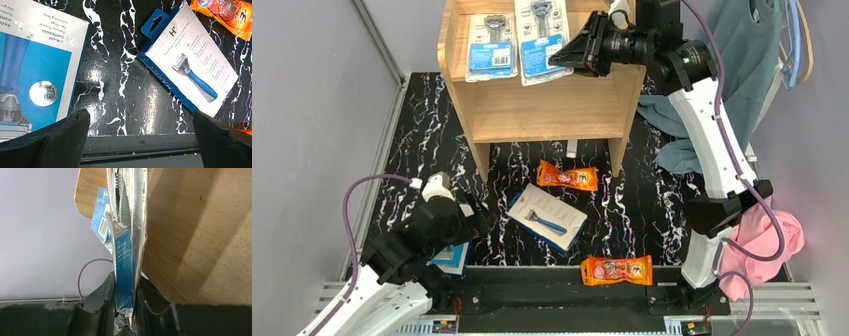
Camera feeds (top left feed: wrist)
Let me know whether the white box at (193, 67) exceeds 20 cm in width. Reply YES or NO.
NO
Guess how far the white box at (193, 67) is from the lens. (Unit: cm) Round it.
29
